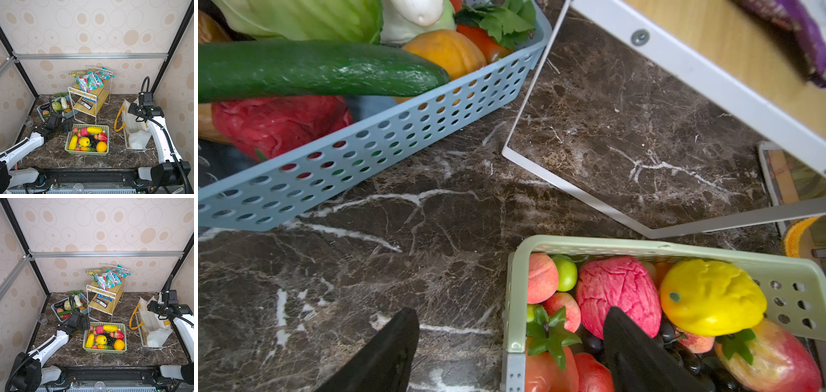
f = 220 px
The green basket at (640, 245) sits 12 cm from the gripper's fingertips.
